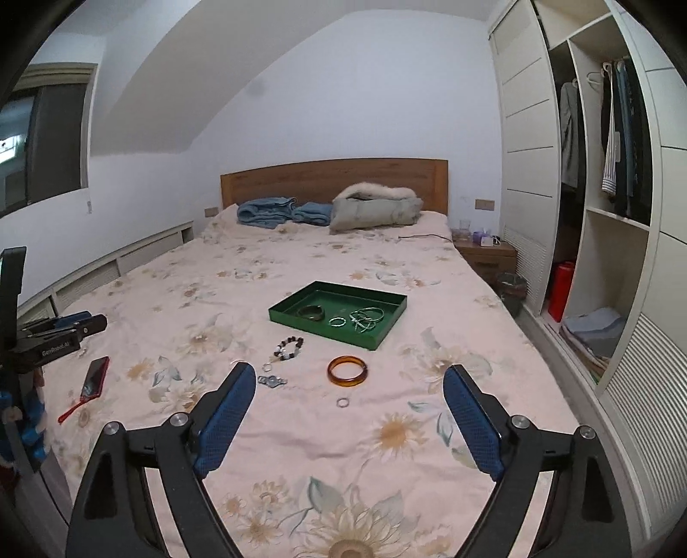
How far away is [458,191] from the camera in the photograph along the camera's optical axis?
1.811 m

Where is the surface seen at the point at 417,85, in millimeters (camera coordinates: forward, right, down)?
(1519, 522, -1582)

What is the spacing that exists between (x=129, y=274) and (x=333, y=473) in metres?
1.418

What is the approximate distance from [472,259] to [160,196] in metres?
2.556

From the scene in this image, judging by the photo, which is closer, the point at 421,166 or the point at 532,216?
the point at 532,216

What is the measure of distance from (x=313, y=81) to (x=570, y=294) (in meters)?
2.309

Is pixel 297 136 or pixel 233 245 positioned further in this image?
pixel 297 136

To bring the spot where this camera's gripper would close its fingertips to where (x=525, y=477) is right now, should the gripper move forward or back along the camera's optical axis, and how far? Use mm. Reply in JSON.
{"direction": "back", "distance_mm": 83}

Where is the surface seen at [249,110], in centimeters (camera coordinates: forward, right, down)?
(174.9, -85.6, -155.3)

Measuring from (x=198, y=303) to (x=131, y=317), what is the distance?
0.892ft

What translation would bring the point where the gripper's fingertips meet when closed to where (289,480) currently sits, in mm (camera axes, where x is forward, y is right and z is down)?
(151, -81, 213)

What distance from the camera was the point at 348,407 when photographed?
0.400 meters

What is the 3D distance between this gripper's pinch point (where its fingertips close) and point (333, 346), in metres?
0.438

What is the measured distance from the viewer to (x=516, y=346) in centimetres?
50.6

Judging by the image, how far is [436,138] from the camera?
1668 mm

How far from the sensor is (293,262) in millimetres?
1117

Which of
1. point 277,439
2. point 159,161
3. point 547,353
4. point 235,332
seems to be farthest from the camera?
point 159,161

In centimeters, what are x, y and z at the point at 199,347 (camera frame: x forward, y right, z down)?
(54.8, -35.6, 12.9)

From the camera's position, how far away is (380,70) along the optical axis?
150.8cm

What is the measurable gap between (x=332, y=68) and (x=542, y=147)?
1.641 metres

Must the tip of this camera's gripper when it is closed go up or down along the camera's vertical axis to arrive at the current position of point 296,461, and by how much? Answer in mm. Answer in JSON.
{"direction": "down", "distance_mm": 198}

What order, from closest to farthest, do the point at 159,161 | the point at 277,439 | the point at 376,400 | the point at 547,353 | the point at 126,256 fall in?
the point at 277,439 < the point at 376,400 < the point at 547,353 < the point at 126,256 < the point at 159,161

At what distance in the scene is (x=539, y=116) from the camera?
3.296ft

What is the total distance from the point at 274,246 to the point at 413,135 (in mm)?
1307

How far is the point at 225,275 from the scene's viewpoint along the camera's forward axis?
100.2 centimetres

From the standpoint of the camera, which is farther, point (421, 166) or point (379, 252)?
point (421, 166)

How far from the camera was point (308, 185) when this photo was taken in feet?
6.286
